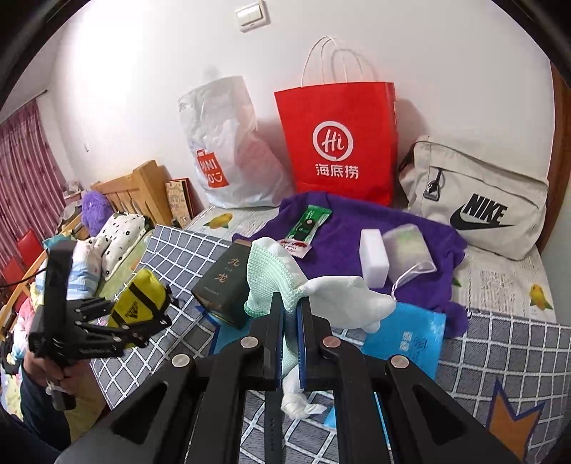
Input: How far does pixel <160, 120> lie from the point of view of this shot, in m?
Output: 0.690 m
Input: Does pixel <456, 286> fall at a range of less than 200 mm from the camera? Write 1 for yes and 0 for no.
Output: 0
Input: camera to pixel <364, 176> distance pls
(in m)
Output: 0.411 m
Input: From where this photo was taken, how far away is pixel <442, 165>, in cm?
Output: 31.6 cm
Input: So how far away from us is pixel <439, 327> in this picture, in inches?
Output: 7.3 in
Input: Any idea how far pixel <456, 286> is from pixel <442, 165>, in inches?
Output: 8.6 in
